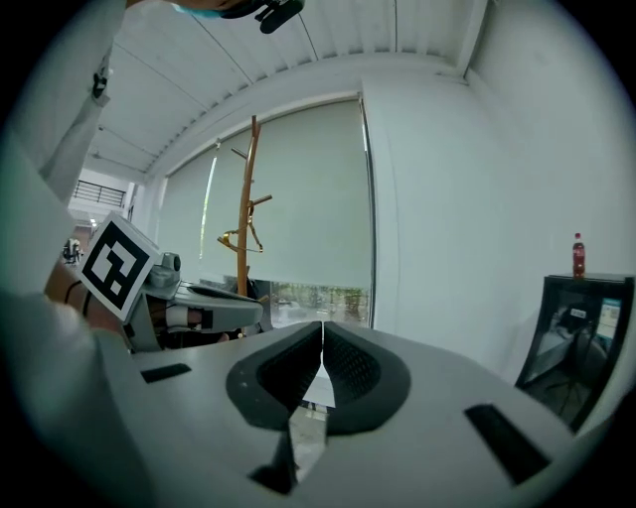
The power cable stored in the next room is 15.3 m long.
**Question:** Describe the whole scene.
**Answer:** A wide fisheye view shows a bright white room with a pale blind drawn over a large window and a wooden coat stand in front of it. A gripper with dark, textured fingers fills the bottom of the view, and a black-and-white square marker is on the left. On the right, a bottle of red liquid stands on a dark, glossy cabinet-like object.

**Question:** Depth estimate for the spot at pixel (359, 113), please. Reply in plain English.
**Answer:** It's about 1024 mm away.

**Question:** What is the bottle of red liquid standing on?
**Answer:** It is standing on a dark, glossy cabinet-like object.

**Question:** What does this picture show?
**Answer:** It shows a gripper's view of a white room with a covered window, a wooden coat stand, a square marker and a dark cabinet-like object.

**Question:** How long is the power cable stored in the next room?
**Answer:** The power cable is 15.3 m long.

